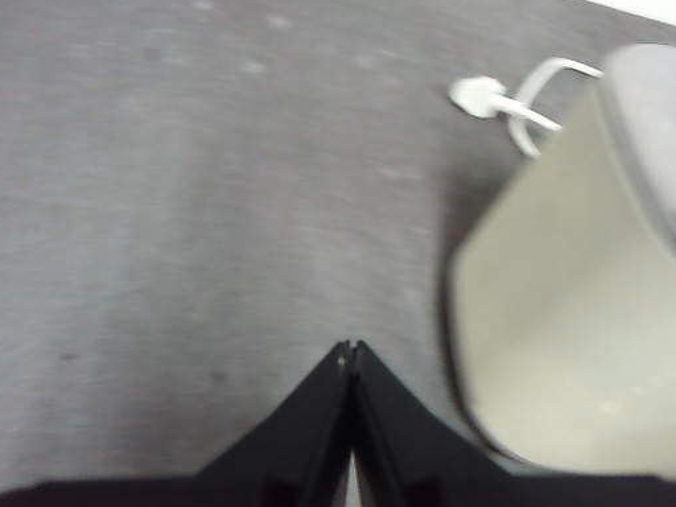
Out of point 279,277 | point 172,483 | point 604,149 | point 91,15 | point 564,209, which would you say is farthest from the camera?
point 91,15

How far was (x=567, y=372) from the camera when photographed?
0.261 meters

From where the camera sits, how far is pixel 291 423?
0.093m

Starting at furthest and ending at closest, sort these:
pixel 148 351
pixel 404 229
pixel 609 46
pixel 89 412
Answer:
pixel 609 46 > pixel 404 229 > pixel 148 351 > pixel 89 412

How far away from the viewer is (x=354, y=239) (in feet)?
1.300

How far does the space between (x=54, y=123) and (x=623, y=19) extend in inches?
25.76

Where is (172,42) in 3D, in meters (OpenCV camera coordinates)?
(-0.128, -0.163, 0.463)

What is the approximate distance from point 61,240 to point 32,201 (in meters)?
0.032

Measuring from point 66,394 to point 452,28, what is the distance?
0.489m

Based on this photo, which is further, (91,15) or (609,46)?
(609,46)

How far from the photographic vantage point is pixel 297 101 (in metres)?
0.464

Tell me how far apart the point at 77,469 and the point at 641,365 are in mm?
242

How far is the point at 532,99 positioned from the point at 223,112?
29.4cm

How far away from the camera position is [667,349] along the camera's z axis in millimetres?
221

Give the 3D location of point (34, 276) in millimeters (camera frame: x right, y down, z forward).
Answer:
(-158, 12, 319)

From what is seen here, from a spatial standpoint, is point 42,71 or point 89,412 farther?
point 42,71

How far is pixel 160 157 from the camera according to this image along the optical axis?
15.40 inches

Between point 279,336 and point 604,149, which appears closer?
point 604,149

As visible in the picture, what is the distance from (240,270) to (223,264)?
0.010 m

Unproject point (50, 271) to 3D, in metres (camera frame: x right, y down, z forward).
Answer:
(-0.152, 0.009, 0.323)

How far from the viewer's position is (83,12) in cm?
45.7

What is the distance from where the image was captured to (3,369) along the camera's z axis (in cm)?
28.8

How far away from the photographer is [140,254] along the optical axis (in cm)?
34.4
